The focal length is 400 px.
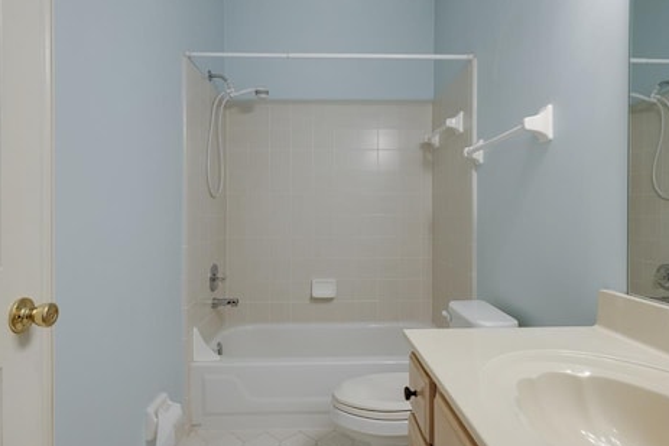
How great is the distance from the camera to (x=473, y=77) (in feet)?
6.39

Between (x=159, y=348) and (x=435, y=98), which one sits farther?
(x=435, y=98)

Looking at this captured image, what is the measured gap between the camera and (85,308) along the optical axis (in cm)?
114

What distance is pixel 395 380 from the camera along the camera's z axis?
70.8 inches

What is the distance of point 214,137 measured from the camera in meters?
2.54

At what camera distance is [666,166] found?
0.86 metres

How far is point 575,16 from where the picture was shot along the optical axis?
1.14 metres

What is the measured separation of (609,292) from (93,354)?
55.6 inches

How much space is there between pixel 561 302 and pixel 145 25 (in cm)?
174

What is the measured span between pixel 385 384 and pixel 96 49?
164 centimetres

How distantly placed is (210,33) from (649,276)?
7.96 ft

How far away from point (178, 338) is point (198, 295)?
31cm

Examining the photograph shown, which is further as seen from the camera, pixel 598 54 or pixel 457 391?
pixel 598 54

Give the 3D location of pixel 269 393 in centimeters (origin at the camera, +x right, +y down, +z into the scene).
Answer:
(-33, 87, 203)

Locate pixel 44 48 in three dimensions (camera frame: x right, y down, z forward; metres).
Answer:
(-0.60, -0.36, 0.84)

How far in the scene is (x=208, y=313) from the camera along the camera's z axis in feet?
7.67

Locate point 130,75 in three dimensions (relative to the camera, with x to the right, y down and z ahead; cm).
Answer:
(-71, -52, 143)

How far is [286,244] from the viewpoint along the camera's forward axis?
280 centimetres

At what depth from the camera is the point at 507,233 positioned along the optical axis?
1577 mm

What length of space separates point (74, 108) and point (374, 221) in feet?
6.59

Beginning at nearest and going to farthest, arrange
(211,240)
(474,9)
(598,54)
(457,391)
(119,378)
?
(457,391)
(598,54)
(119,378)
(474,9)
(211,240)

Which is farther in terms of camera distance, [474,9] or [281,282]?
[281,282]

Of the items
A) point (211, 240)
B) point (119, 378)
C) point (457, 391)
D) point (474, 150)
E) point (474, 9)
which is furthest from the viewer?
point (211, 240)
